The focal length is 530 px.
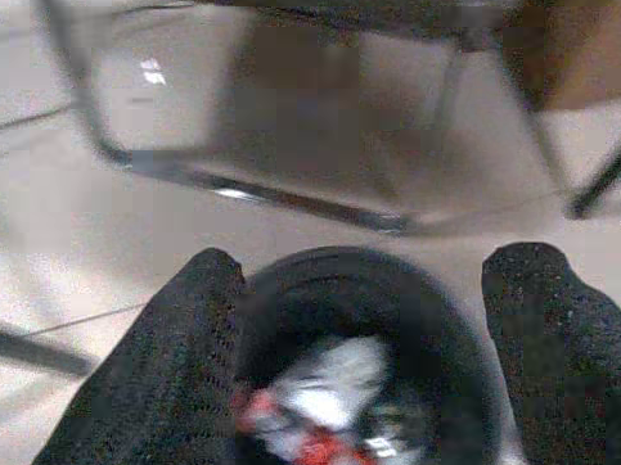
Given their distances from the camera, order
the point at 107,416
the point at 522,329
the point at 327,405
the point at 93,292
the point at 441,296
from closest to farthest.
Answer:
1. the point at 107,416
2. the point at 522,329
3. the point at 441,296
4. the point at 327,405
5. the point at 93,292

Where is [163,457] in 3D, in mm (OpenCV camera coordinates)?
(-17, 27, 62)

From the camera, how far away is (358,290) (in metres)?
0.511

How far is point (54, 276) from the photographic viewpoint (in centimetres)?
70.2

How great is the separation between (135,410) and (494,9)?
381 millimetres

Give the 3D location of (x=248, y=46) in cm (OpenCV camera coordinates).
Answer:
(-9.9, -29.9, 84.7)

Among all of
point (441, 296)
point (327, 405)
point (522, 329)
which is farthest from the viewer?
point (327, 405)

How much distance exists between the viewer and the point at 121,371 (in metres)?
0.067

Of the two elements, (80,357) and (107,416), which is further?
(80,357)

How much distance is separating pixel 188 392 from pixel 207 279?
24mm

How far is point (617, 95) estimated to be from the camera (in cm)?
78.3

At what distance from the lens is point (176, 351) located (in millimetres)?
69

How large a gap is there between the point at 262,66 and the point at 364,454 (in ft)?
1.931

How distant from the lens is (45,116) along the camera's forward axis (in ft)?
2.610

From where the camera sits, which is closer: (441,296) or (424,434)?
(441,296)

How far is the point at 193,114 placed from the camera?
31.69 inches

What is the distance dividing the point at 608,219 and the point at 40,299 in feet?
2.558

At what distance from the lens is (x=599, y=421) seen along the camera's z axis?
62 mm

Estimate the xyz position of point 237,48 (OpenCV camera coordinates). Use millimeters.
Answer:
(-117, -297, 846)

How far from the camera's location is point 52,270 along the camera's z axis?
2.316ft

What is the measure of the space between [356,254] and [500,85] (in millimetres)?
517

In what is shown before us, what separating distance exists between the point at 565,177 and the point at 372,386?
0.430 metres
